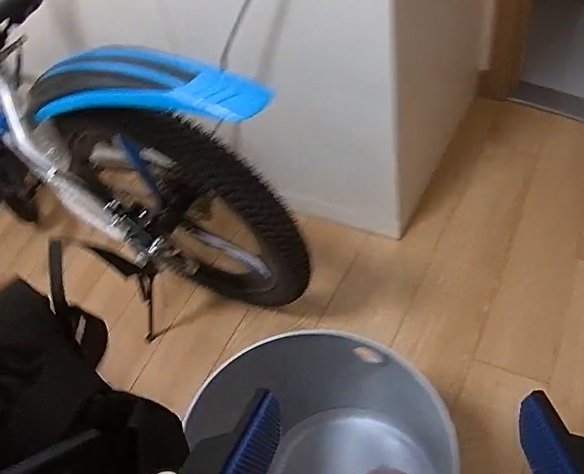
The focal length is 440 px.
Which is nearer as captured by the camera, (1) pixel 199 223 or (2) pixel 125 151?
(2) pixel 125 151

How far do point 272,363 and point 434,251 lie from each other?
17.16 inches

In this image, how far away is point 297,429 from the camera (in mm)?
534

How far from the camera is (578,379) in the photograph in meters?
0.51

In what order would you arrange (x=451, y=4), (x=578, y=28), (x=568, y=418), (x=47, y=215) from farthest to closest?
1. (x=578, y=28)
2. (x=47, y=215)
3. (x=451, y=4)
4. (x=568, y=418)

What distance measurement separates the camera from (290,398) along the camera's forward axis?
0.47m

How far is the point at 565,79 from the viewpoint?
1020 mm

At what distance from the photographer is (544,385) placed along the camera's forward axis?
1.711ft

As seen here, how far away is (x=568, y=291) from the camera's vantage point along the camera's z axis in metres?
0.61

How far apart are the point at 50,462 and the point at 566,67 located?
1.44 m

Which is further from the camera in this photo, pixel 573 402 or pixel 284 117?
pixel 284 117

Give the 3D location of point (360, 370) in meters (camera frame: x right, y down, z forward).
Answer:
(0.064, 0.131, 0.409)

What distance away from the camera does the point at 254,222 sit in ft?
1.52

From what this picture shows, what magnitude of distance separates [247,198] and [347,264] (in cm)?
34.7

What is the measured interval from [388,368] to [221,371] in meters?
0.15

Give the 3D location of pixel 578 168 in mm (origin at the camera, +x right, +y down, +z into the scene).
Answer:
(603, -166, 782)

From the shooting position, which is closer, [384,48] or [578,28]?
[384,48]

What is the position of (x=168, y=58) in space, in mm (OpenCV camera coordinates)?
(-102, -139, 312)

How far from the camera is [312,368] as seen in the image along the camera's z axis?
1.373ft

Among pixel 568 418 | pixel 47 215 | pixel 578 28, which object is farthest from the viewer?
pixel 578 28

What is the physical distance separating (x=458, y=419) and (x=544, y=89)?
93.6cm

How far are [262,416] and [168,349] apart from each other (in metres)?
0.66

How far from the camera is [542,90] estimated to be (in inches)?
39.08
